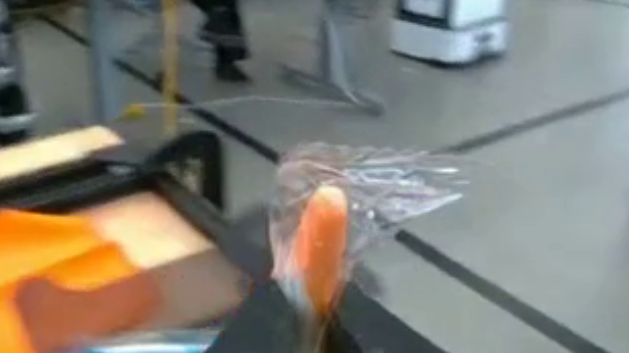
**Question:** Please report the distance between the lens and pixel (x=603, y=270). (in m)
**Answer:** 2.07

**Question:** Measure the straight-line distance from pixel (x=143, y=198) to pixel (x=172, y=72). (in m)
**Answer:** 2.70

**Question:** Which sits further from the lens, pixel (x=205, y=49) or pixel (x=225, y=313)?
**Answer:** pixel (x=205, y=49)

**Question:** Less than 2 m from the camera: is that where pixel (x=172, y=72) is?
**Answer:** nope

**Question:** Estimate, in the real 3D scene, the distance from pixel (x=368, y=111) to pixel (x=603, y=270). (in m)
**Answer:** 1.31

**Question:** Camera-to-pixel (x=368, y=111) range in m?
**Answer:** 3.07

